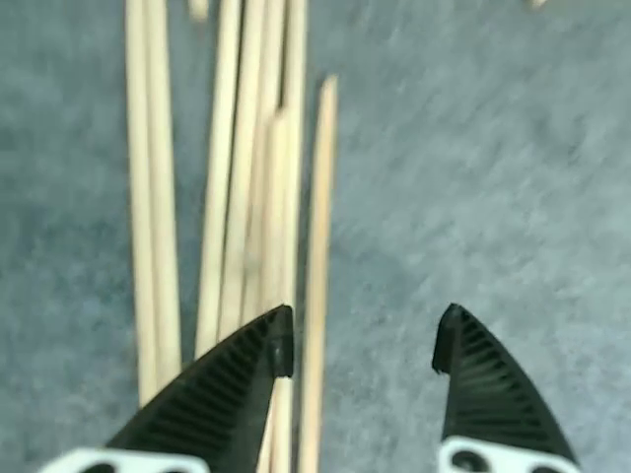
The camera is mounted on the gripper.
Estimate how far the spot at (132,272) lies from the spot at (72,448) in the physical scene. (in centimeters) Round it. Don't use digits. Five centimetres
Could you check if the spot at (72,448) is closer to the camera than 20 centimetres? Yes
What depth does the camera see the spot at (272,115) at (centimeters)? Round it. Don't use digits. Thirteen centimetres
